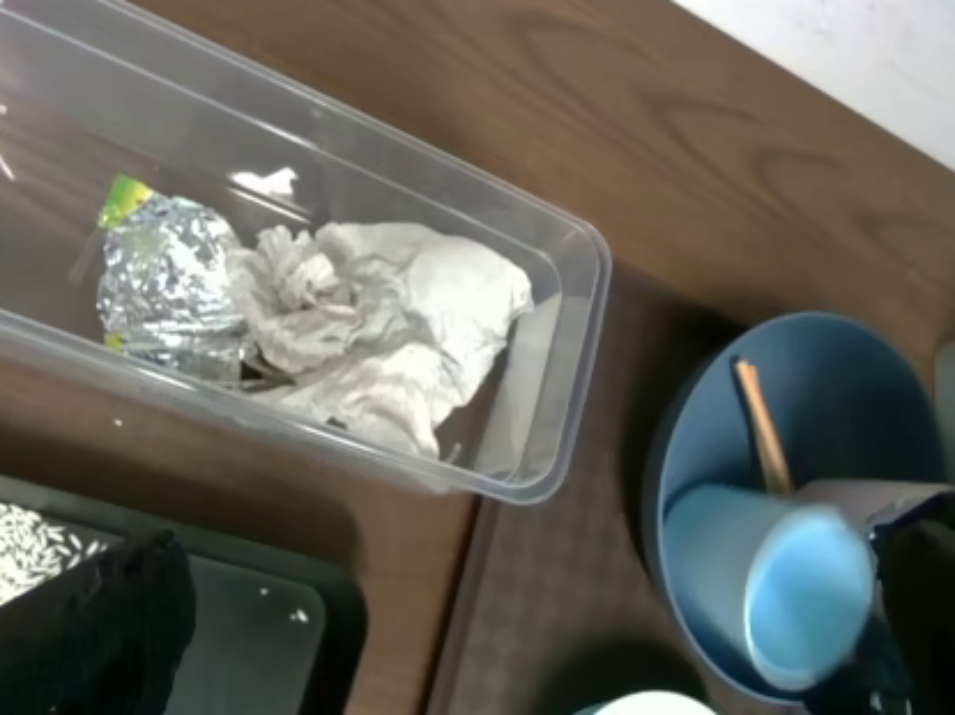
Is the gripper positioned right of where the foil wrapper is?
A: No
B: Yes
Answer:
B: Yes
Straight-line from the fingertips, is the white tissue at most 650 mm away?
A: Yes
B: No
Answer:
A: Yes
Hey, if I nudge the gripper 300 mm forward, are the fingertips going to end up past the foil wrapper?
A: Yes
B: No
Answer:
A: Yes
